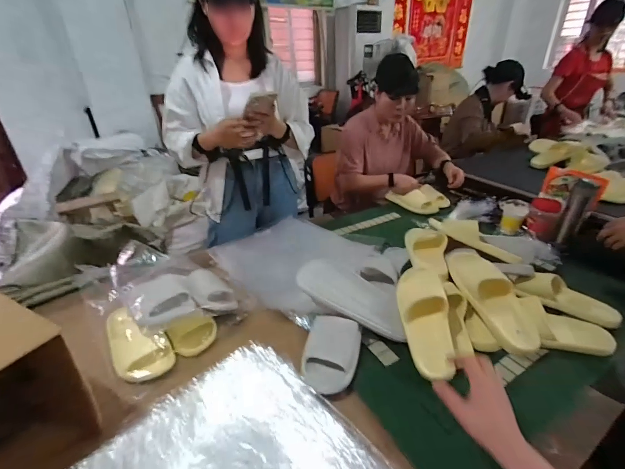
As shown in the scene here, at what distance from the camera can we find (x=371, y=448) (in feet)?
1.723

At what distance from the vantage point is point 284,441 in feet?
1.700

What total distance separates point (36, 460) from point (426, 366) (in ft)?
2.327

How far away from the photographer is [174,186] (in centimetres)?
267.5

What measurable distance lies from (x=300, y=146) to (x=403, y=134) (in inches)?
30.84

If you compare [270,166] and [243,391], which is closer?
[243,391]

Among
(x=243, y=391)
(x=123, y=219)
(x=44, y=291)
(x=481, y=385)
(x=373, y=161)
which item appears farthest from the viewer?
(x=123, y=219)

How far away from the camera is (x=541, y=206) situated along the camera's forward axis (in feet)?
4.354

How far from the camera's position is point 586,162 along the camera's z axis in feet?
5.332

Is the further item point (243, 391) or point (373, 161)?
point (373, 161)

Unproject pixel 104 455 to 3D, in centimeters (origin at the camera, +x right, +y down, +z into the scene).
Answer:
(-31.2, 33.0, 49.3)

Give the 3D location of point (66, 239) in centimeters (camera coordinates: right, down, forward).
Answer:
(-78.9, 1.2, 103.5)

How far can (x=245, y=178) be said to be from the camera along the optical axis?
1.157 meters

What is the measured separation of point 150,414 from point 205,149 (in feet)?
2.528

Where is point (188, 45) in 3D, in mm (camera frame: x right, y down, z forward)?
(-421, -642, 1063)

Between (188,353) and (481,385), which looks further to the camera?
(188,353)

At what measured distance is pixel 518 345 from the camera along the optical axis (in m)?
0.647

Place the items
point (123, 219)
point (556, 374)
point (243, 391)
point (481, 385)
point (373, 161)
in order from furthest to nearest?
point (123, 219)
point (373, 161)
point (556, 374)
point (243, 391)
point (481, 385)

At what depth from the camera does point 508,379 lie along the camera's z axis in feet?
2.164

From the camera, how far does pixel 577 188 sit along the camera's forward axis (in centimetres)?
112.5

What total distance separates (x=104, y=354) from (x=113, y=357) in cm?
2.4

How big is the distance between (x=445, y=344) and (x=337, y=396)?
0.237m

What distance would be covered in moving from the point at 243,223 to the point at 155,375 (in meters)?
0.662
